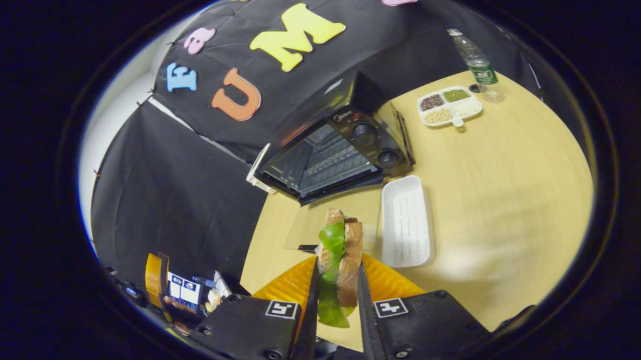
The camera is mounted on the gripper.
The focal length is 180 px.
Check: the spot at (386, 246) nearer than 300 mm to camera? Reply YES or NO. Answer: YES
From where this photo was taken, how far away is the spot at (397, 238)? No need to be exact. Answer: approximately 242 mm
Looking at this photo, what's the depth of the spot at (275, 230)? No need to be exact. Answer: approximately 660 mm
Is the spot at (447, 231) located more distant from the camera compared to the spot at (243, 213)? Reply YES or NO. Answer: NO
